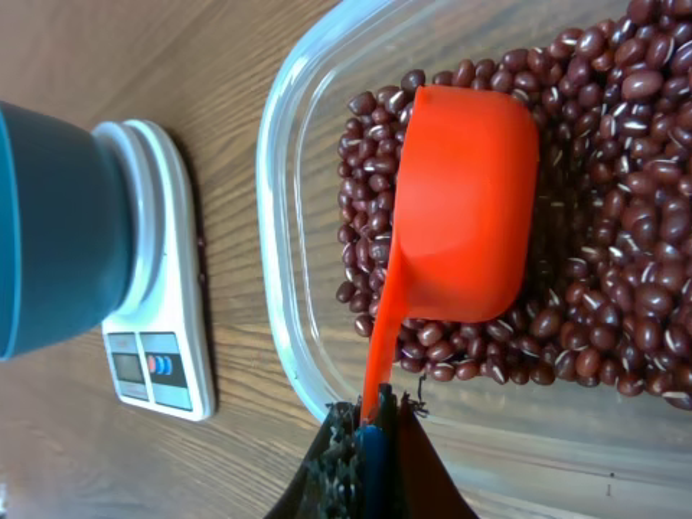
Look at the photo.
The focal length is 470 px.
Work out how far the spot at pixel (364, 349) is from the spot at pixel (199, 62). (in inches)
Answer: 9.3 in
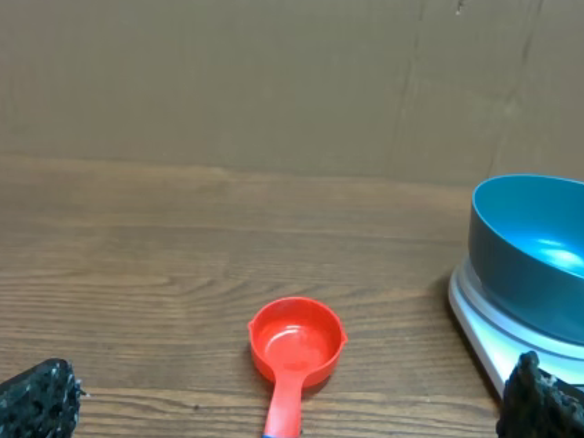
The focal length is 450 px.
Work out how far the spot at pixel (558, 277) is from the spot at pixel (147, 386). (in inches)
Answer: 10.6 in
